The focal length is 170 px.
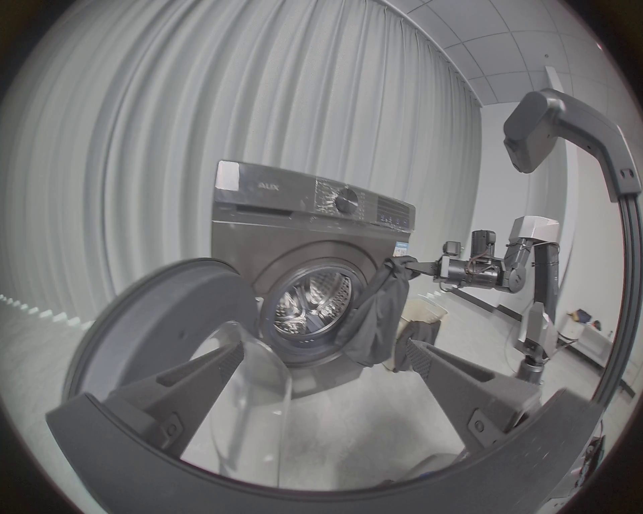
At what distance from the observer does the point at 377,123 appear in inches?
37.49

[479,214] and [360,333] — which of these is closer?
[360,333]

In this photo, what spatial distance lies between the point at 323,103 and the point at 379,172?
1.836 feet

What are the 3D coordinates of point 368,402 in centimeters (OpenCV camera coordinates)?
(21.9, 67.9, 63.9)

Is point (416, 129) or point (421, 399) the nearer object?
point (421, 399)

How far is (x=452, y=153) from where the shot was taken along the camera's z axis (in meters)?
1.351

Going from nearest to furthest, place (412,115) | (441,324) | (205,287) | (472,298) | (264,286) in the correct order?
1. (205,287)
2. (264,286)
3. (441,324)
4. (412,115)
5. (472,298)

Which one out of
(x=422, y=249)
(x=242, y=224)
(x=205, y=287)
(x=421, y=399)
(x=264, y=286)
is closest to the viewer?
(x=205, y=287)

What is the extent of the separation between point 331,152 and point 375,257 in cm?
71.6

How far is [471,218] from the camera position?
73.36 inches

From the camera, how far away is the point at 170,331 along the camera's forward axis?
103 mm

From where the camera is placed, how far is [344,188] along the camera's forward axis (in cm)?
40.0

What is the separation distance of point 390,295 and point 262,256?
0.309 meters

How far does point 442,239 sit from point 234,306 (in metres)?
2.056

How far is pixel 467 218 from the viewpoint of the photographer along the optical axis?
1.800 m

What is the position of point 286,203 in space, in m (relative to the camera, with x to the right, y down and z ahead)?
(-0.073, -0.112, 0.356)

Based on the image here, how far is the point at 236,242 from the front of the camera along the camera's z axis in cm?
34.6

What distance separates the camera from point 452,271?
1.071 ft

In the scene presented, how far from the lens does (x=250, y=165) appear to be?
0.315 m

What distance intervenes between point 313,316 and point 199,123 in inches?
42.45

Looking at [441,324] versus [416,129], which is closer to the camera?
[441,324]

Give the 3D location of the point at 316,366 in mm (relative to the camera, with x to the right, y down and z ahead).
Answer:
(-15, 407, 574)

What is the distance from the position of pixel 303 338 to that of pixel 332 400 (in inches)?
14.44
